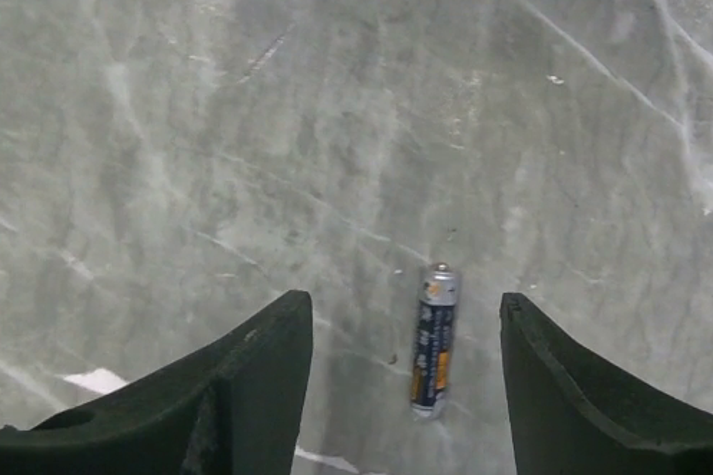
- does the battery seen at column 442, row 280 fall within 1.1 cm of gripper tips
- Nope
